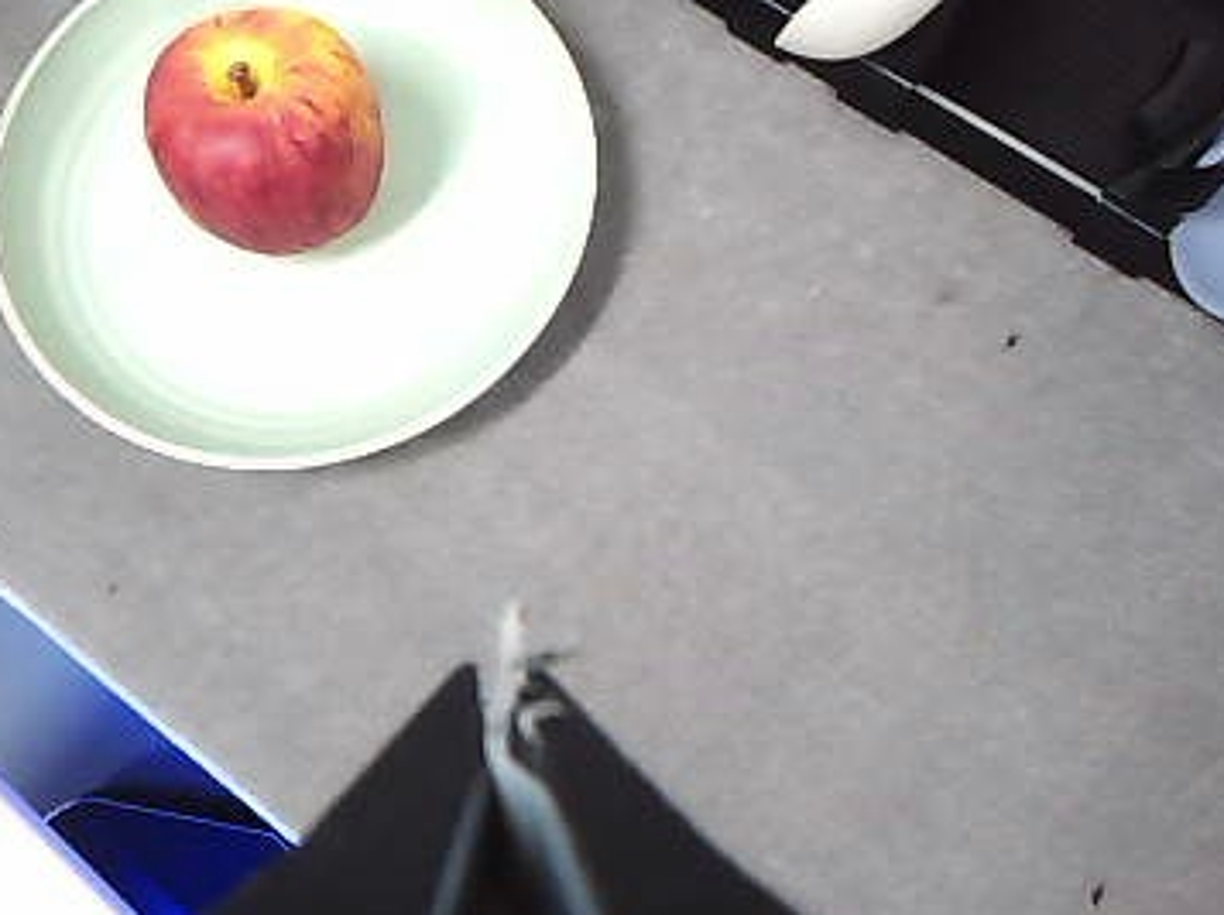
If the apple must leave the photo by the nearest side, which way does it travel, left or right?
left
Suppose the length of the apple minus the length of the plate at [447, 258] came out below zero. Must something have gone wrong?
no
Is it a mistake to try to cover the plate at [447, 258] with a cloth cut exactly to the outline of the apple?
yes
Which half of the frame is the better place to drop a tool that must not touch the apple, right or left?
right
